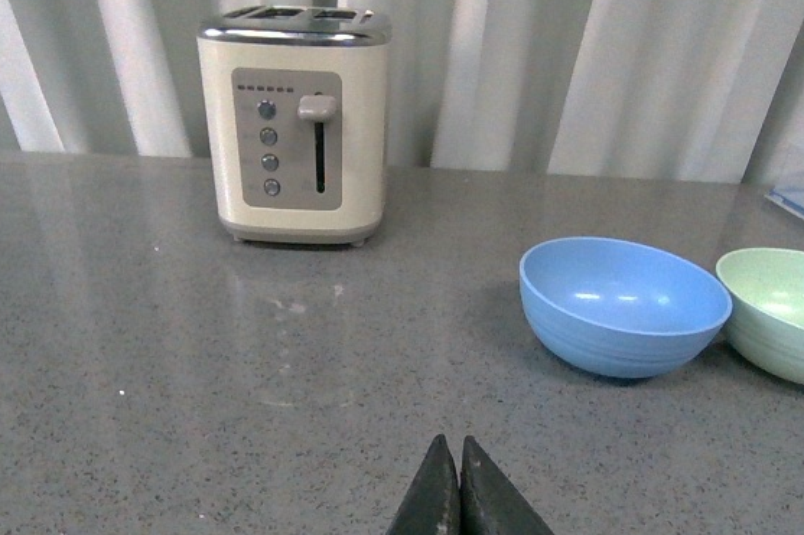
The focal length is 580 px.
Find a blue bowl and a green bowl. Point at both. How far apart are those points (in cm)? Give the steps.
Blue bowl: at (621, 309), depth ~ 42.7 cm
Green bowl: at (775, 328), depth ~ 34.8 cm
Offset across the image ~ 6.5 cm
Depth offset = 42.7 - 34.8 = 7.9 cm
Total distance = sqrt(offset across the image**2 + depth offset**2) = sqrt(6.5**2 + 7.9**2) = 10.2 cm
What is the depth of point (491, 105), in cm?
72.7
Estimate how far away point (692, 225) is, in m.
0.632
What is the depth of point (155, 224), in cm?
56.9
